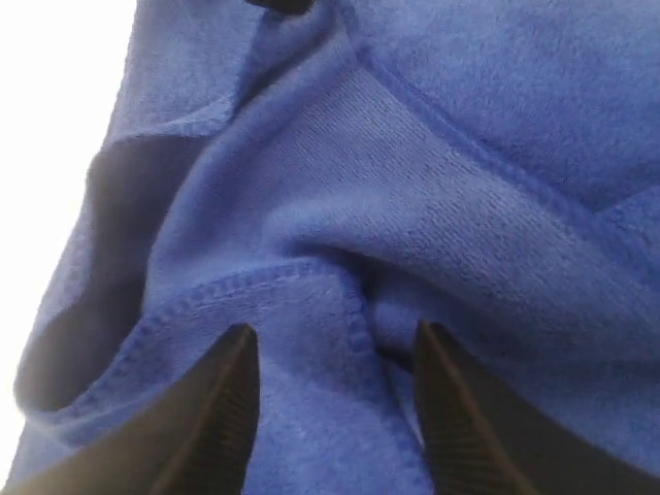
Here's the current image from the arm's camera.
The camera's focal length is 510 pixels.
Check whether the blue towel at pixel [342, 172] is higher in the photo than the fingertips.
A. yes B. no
A
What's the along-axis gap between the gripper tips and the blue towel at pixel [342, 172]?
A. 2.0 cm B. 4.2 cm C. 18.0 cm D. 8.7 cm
B
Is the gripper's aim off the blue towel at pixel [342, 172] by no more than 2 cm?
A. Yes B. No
B
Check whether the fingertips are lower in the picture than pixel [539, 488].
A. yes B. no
B
